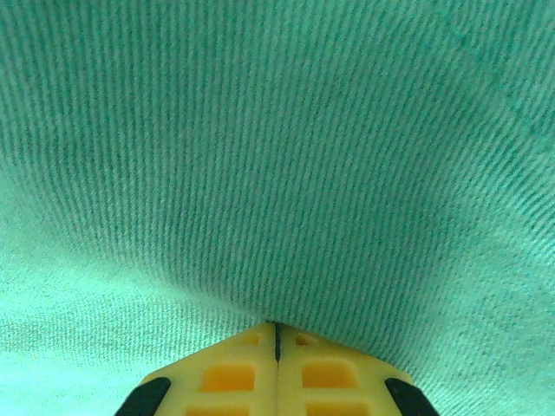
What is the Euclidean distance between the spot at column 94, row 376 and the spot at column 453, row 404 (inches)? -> 4.4 in
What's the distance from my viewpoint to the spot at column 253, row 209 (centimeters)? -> 7.1 cm
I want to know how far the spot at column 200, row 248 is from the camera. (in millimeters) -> 75 mm
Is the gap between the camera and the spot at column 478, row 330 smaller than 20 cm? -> yes
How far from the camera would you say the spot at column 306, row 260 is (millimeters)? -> 74 mm
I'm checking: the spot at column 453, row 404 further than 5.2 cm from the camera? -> yes
